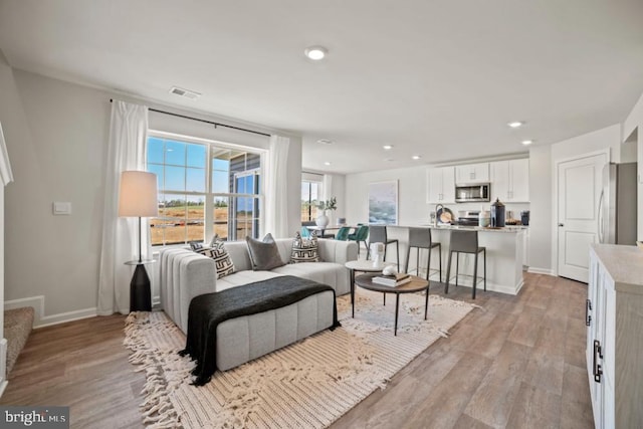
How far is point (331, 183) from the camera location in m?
8.99

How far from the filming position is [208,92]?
3.06 metres

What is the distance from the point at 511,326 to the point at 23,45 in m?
4.91

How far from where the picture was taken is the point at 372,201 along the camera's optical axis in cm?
872

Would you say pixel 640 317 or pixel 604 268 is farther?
pixel 604 268

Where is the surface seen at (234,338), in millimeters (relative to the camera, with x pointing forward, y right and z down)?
(1990, -611, 868)

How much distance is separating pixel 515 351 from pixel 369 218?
6.55 m

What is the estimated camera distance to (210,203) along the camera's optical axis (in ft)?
12.7

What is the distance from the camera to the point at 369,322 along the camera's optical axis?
112 inches

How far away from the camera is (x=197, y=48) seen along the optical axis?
7.27 ft

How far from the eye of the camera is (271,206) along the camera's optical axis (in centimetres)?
428

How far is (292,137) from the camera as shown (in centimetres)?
465

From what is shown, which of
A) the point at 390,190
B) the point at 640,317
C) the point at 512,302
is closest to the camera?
the point at 640,317

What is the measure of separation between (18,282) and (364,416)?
3201 millimetres

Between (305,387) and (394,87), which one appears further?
(394,87)

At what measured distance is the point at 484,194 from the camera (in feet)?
20.4

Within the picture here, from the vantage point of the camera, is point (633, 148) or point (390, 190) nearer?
point (633, 148)

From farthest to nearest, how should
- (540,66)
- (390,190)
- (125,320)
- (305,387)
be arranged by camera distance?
1. (390,190)
2. (125,320)
3. (540,66)
4. (305,387)

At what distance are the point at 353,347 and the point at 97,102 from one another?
11.5ft

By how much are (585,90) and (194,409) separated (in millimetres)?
4310

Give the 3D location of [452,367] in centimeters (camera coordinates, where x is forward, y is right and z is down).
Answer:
(208, 96, 112)

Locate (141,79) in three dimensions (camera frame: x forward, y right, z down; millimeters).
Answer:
(2750, -1751, -1307)

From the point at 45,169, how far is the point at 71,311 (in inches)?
55.9
